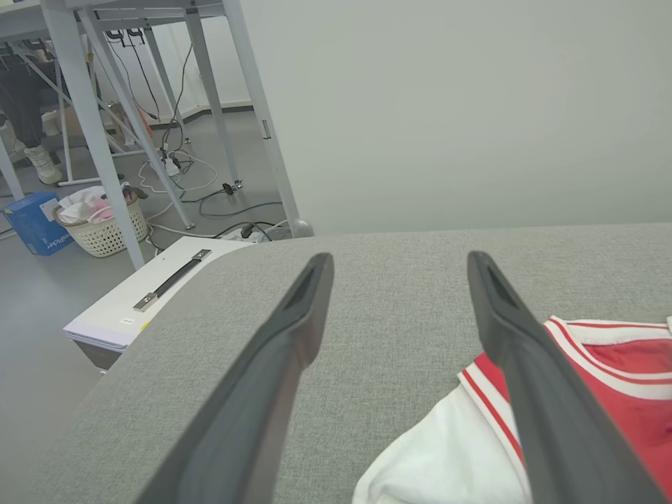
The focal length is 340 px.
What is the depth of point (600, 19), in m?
0.444
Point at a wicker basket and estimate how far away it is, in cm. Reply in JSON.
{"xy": [95, 235], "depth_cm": 109.8}
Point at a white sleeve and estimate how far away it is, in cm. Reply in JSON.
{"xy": [444, 466], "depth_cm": 19.1}
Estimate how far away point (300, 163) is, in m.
0.646
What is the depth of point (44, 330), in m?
0.891
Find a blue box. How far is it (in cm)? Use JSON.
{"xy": [45, 236], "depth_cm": 118.6}
